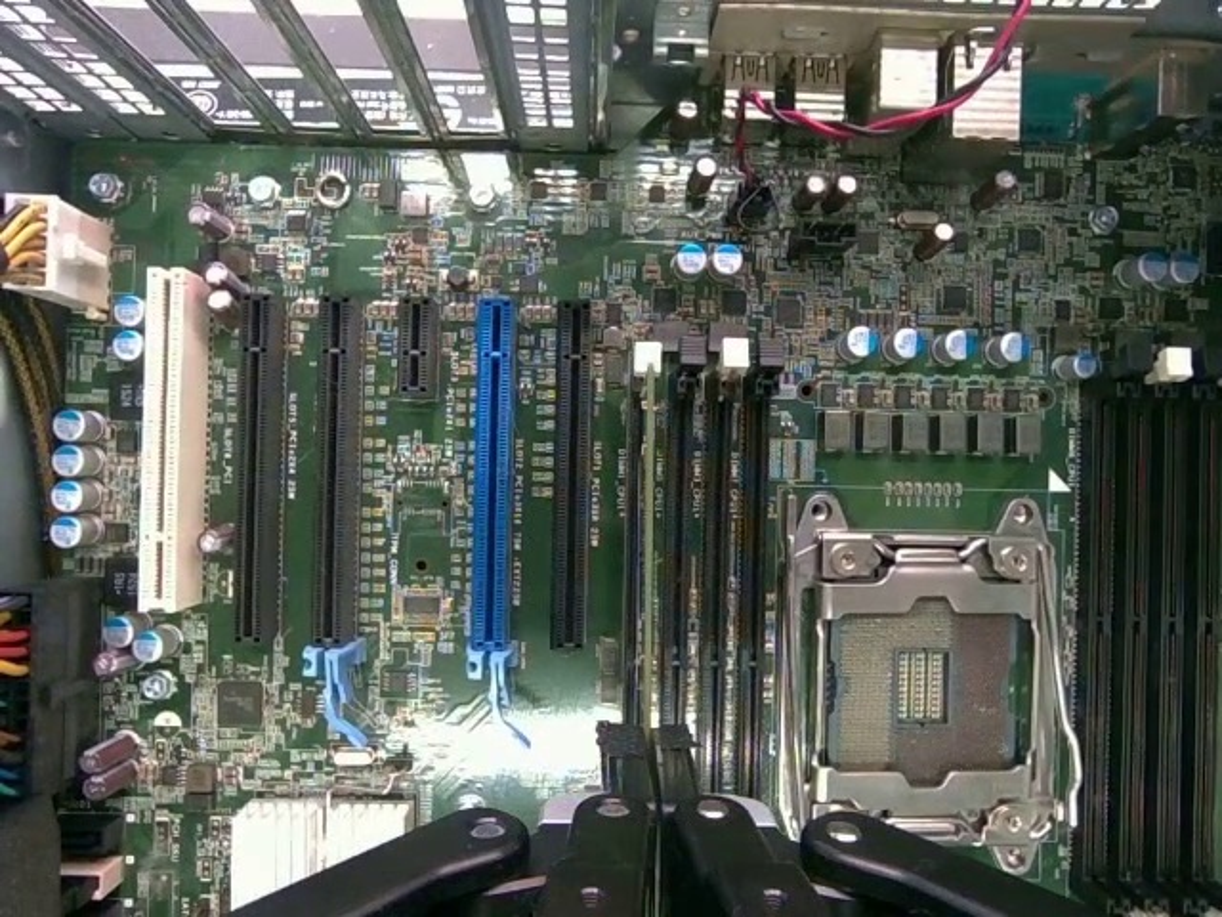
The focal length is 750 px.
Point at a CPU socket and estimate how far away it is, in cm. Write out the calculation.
Location: (927, 669)
Opposite edges: (777, 678), (1063, 687)
Size in pixels = sqrt((1063 - 777)**2 + (687 - 678)**2) = 286 px
Real size ~ 7.9 cm
Depth = focal length * real size / size in pixels = 750 * 7.9 / 286 = 20.7 cm
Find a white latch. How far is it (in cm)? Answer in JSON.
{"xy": [646, 356], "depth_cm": 18.6}
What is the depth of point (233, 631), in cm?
20.0
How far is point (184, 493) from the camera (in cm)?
19.1
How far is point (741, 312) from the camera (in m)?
0.205
